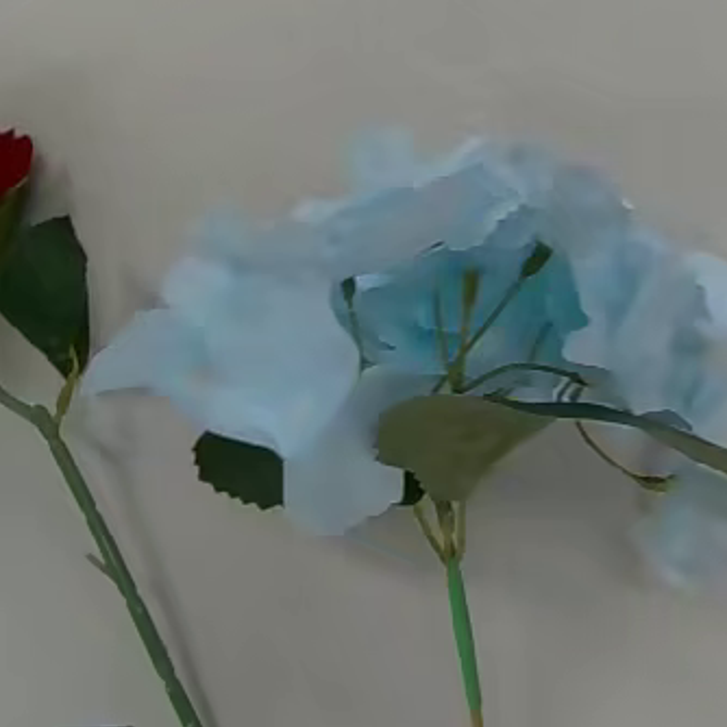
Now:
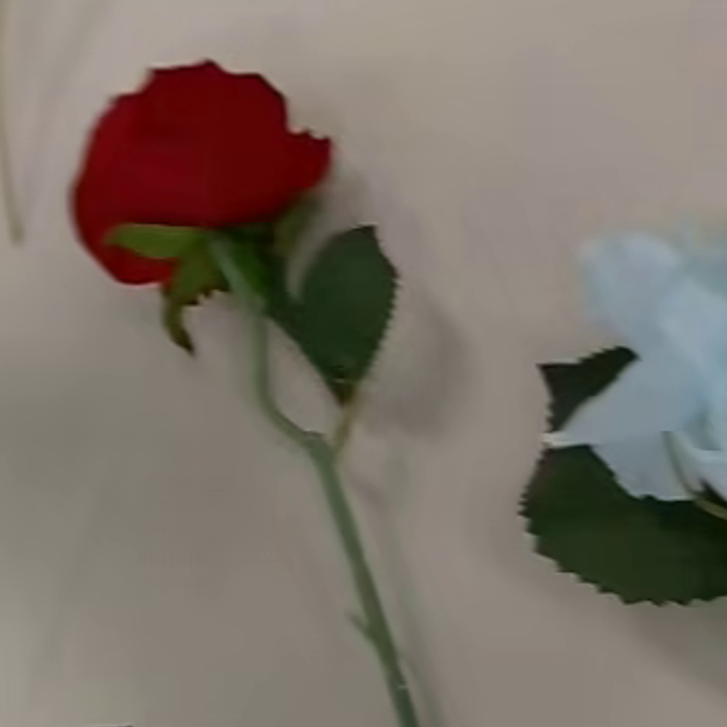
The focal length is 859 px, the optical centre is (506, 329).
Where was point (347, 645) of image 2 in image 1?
[101, 583]
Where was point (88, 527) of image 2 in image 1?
out of view
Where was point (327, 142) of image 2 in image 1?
[27, 139]
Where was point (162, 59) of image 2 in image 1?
out of view
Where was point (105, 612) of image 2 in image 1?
out of view
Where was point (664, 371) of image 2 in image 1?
[172, 326]
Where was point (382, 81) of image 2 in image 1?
[75, 79]
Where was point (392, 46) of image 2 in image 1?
[81, 46]
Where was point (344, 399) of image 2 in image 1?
[68, 374]
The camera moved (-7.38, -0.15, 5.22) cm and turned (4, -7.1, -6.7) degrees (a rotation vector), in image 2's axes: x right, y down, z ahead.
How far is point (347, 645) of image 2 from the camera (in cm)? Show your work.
Match in image 1: (101, 583)
Lens distortion: small
Corrected for the turn = (101, 583) rotated by (-4, 7.1, 6.7) degrees = (189, 593)
Parallax in x = 189 - 347 = -158 px
Pixels from centre = 189 - 506 = -317 px
Depth = (focal length · move right - pixels from centre · move ahead) / parallax = (859 · (-7.38) - (-317) · 5.22) / (-158) = (-6339.42 - (-1654.74)) / (-158) = -4684.68 / (-158) = 29.6 cm
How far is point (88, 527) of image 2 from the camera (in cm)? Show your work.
Match in image 1: out of view, so can't triangulate
Depth by eye ≈ 36.0 cm
